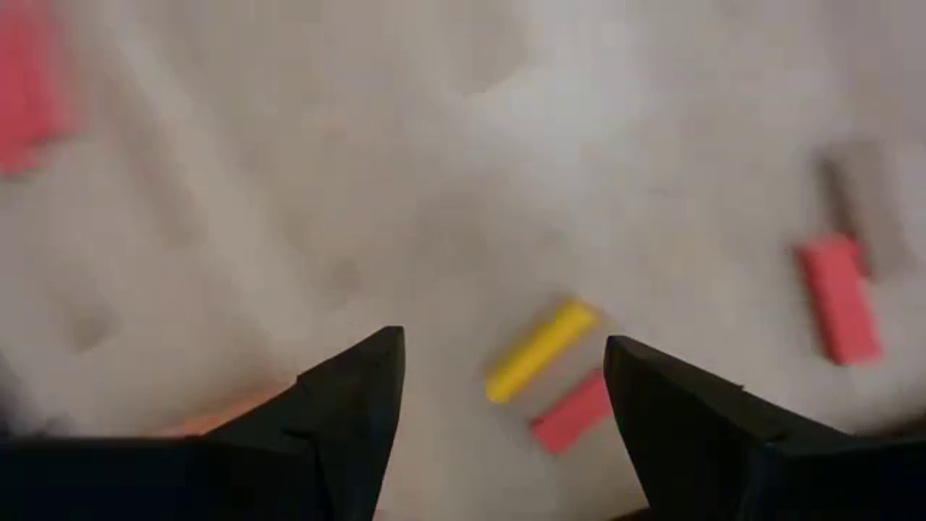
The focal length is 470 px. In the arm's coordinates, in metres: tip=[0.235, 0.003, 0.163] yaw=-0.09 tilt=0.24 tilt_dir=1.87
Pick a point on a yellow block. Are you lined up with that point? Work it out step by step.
Yellow block: at (557, 333)
Where the gripper would land: (510, 255)
Error right in the image: about 0.027 m
Error up in the image: about -0.042 m
Image right, in the arm's axes = (cos(yaw), sin(yaw)) = (cos(-0.09), sin(-0.09)) = (0.996, -0.090)
Image up, in the arm's axes = (-sin(yaw), cos(yaw)) = (0.090, 0.996)
Move = error right * image right + error up * image up = 0.027 * (0.996, -0.090) + (-0.042) * (0.090, 0.996) = (0.023, -0.044) m
New position = tip + move = (0.235, 0.003) + (0.023, -0.044) = (0.258, -0.041) m
Length of the move = sqrt(0.023^2 + (-0.044)^2) = 0.050 m
Lined up (within 0.02 m)? 0.050 >= 0.02, so no
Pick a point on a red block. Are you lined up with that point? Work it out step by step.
Red block: at (828, 255)
Where the gripper would land: (510, 255)
Error right in the image: about 0.177 m
Error up in the image: about 0.003 m
Image right, in the arm's axes = (cos(yaw), sin(yaw)) = (cos(-0.09), sin(-0.09)) = (0.996, -0.090)
Image up, in the arm's axes = (-sin(yaw), cos(yaw)) = (0.090, 0.996)
Move = error right * image right + error up * image up = 0.177 * (0.996, -0.090) + 0.003 * (0.090, 0.996) = (0.177, -0.013) m
New position = tip + move = (0.235, 0.003) + (0.177, -0.013) = (0.412, -0.010) m
Length of the move = sqrt(0.177^2 + (-0.013)^2) = 0.177 m
Lined up (within 0.02 m)? 0.177 >= 0.02, so no
